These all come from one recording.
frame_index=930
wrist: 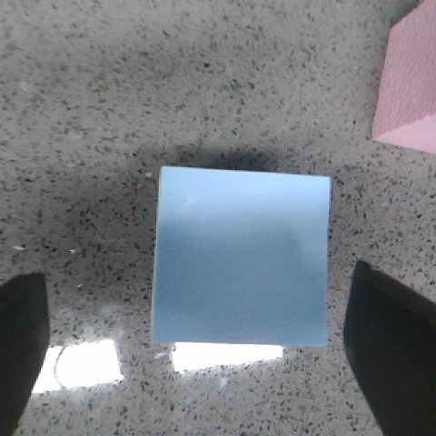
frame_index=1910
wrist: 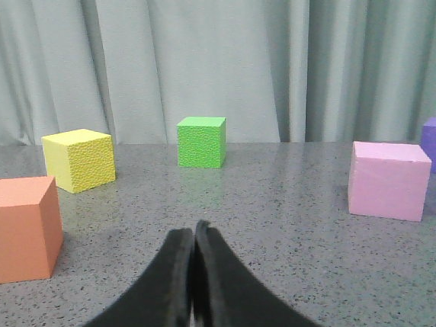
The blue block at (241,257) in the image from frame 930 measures 6.0cm across.
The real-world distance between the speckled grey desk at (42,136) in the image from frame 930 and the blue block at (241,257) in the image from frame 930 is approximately 11.5cm.
